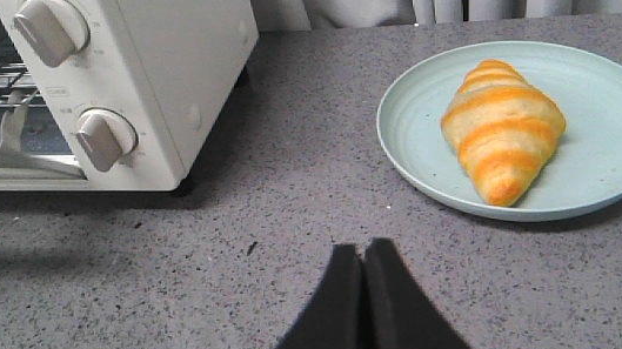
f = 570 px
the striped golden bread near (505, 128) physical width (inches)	3.1
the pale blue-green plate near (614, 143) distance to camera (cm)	40.6
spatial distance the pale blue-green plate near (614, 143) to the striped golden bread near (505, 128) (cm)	8.9
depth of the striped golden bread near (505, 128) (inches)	14.8
